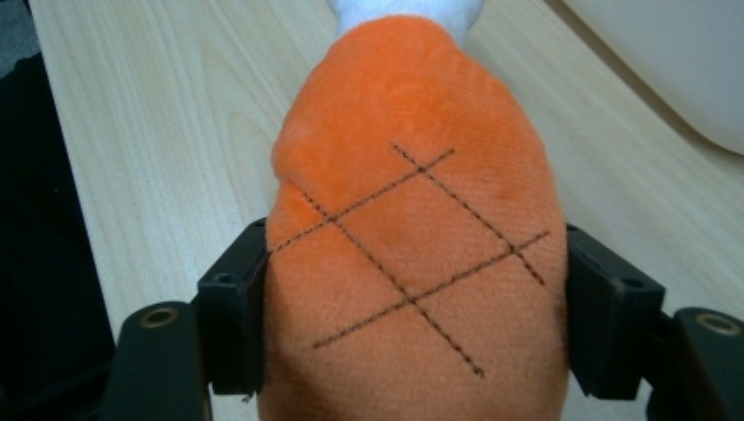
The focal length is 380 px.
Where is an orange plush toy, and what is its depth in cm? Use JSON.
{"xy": [413, 255], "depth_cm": 6.9}
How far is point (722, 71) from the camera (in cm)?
11.8
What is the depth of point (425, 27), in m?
0.09
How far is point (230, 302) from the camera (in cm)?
6.7
